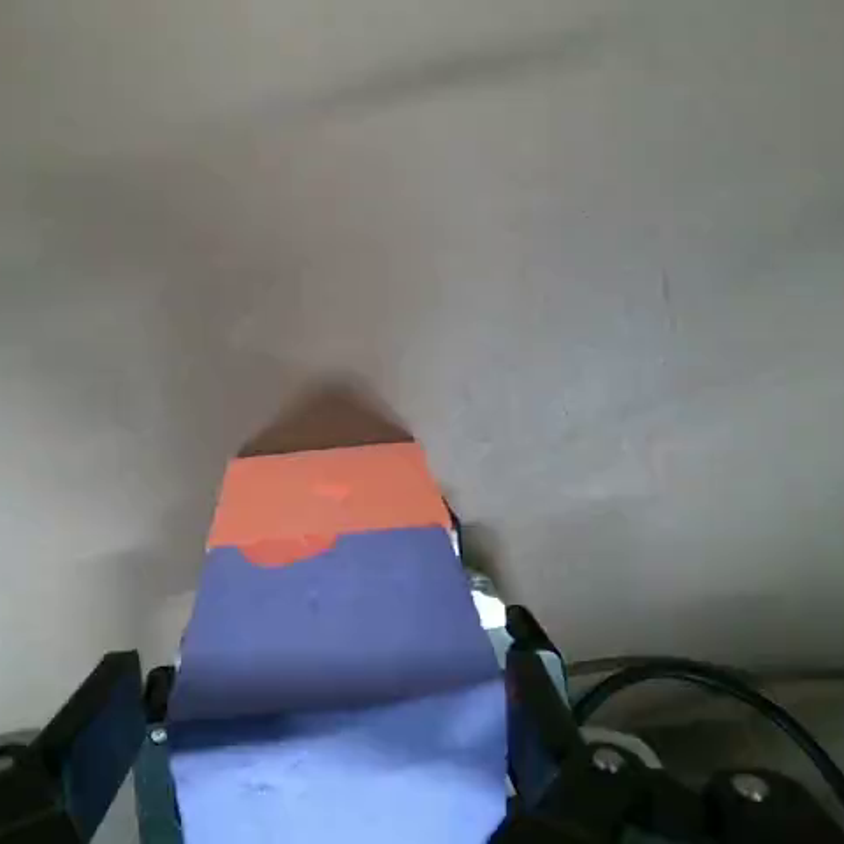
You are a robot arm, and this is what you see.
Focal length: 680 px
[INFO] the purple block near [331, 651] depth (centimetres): 12.8
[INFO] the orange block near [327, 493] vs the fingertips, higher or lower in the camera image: higher
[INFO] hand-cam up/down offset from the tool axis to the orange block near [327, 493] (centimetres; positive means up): 3.1
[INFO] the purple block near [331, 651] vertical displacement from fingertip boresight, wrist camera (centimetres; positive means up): 1.5
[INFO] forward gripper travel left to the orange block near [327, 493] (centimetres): 3.9
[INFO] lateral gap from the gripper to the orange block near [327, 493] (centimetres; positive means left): 0.2
